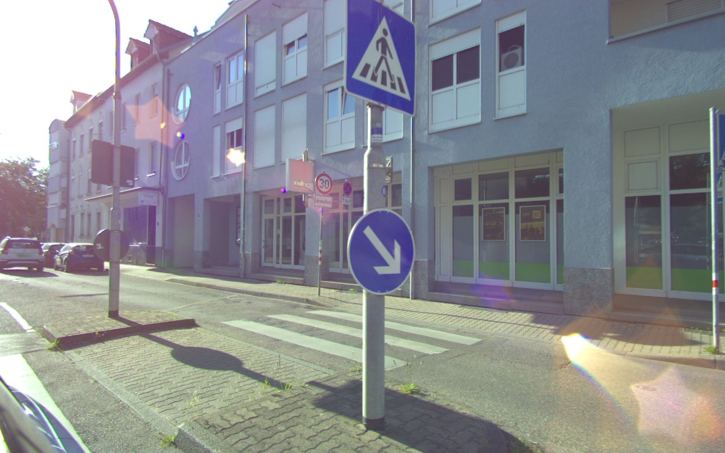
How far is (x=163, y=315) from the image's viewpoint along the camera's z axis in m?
13.1

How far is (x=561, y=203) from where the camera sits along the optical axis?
31.1 ft

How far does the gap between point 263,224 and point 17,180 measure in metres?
81.3

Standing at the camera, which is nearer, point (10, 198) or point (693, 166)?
point (693, 166)

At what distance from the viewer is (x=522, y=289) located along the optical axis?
32.7ft

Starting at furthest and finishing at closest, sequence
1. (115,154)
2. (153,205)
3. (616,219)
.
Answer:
(115,154) > (153,205) > (616,219)

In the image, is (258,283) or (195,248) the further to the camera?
(195,248)

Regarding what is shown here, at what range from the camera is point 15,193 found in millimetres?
72209

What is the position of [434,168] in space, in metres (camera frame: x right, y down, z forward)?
(1.82, -1.45, 9.99)

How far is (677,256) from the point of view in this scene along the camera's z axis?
27.1 feet

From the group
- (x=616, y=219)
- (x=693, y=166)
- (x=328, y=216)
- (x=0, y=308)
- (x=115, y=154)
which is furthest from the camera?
(x=115, y=154)

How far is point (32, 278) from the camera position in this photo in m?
18.9

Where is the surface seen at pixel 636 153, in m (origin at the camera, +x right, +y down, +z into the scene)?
(6.10, -1.58, 8.80)

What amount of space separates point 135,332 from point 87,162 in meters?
27.2

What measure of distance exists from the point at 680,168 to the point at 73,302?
21.2 meters

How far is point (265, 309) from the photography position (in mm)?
13401

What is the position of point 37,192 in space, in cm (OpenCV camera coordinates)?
(-6379, -654, 7598)

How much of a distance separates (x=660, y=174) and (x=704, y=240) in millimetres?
1543

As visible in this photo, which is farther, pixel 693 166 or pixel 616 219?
pixel 693 166

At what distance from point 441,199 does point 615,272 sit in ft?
16.7

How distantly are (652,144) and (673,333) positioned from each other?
3.74 meters

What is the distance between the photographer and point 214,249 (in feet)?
75.2

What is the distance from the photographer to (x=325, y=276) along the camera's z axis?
12644 millimetres
